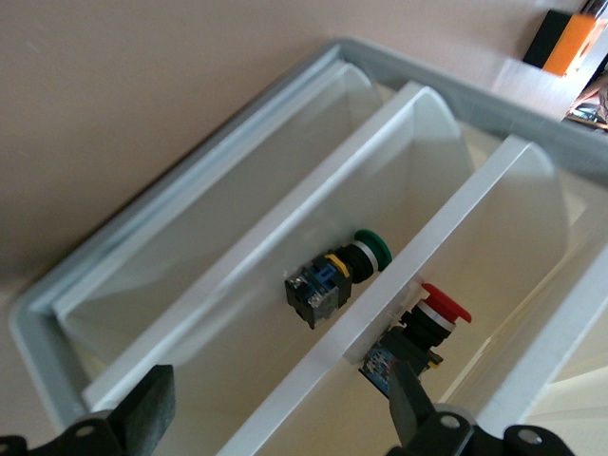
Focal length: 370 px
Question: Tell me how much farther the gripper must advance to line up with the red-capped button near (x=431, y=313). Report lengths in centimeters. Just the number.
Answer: 6.3

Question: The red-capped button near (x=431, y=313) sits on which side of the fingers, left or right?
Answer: right

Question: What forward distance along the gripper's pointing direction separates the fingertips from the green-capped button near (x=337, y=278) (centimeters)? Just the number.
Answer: 8.8

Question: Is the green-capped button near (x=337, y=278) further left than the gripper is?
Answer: no

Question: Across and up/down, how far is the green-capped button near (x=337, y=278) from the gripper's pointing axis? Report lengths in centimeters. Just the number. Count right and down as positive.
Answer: 3.1, -2.3

